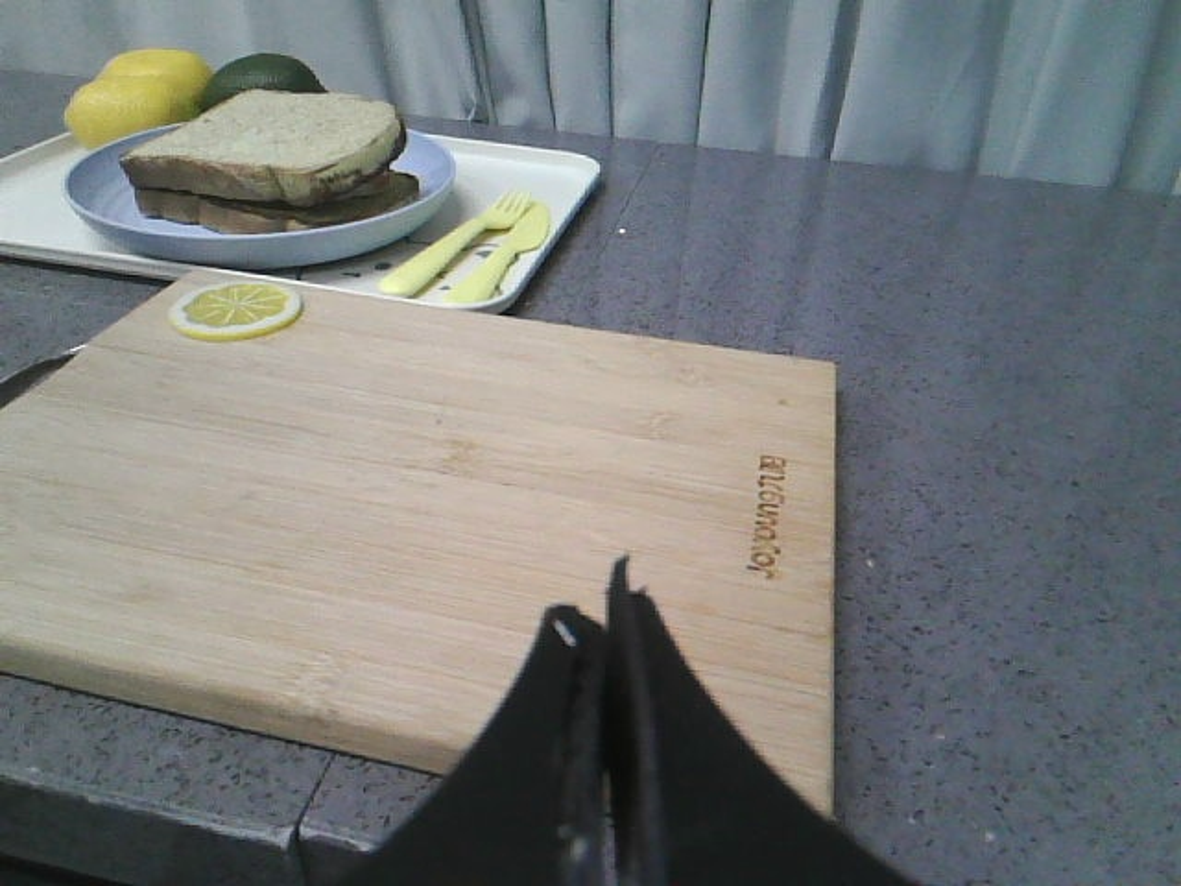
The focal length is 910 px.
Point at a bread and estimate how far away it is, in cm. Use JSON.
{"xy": [298, 148], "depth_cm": 50.9}
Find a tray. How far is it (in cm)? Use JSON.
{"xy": [43, 229], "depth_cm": 54.5}
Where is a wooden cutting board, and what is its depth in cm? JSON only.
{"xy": [305, 534], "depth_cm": 30.8}
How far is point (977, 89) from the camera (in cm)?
68.4
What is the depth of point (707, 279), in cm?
53.5
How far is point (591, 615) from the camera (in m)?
0.27
